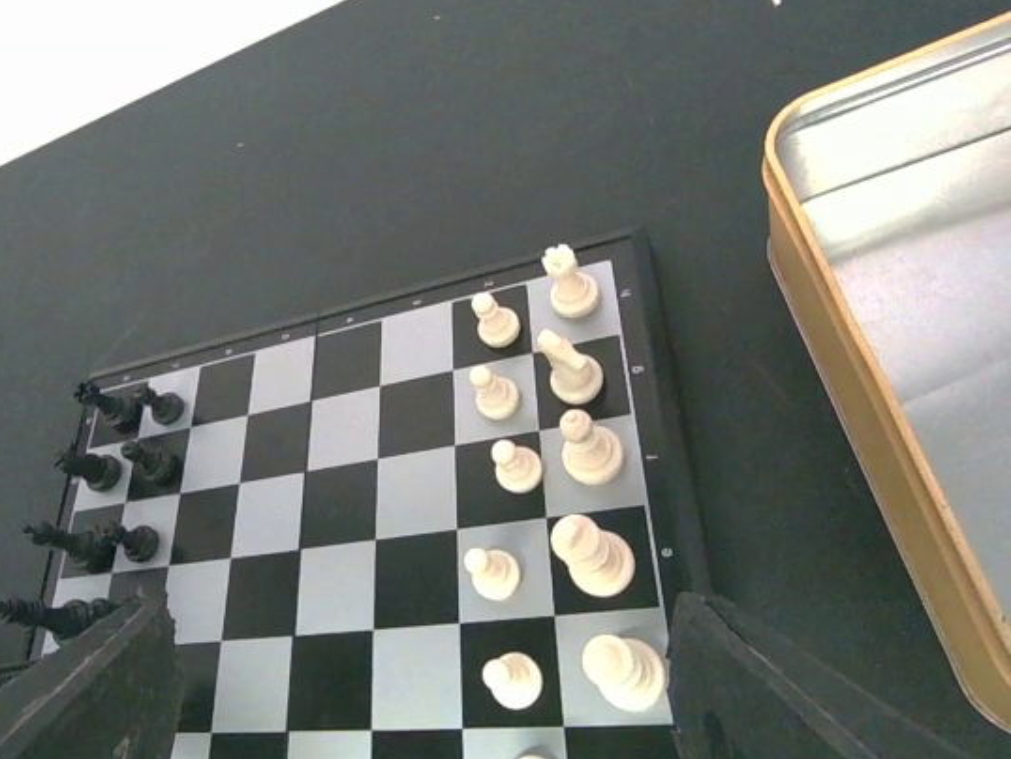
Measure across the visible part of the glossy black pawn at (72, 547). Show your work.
Real size ≈ 3.4 cm
Opposite edges: (32, 542), (114, 554)
Size in the image = √((114 - 32)² + (554 - 542)²) = 83 px
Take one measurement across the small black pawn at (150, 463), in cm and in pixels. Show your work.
Real size ≈ 2.5 cm
Opposite edges: (122, 454), (177, 473)
Size in the image = √((177 - 122)² + (473 - 454)²) = 58 px
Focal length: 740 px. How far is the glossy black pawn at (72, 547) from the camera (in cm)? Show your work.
Depth = focal length · real size / size in the image = 740 · 3.4 / 83 = 30.3 cm
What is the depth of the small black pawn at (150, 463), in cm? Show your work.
Depth = focal length · real size / size in the image = 740 · 2.5 / 58 = 31.9 cm
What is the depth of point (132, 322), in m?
0.411
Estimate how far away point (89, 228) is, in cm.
47.8
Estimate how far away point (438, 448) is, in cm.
27.1
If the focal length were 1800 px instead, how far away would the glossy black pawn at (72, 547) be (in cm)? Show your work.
Depth = focal length · real size / size in the image = 1800 · 3.4 / 83 = 73.7 cm
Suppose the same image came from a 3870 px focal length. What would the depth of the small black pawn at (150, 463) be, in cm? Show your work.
Depth = focal length · real size / size in the image = 3870 · 2.5 / 58 = 166.8 cm
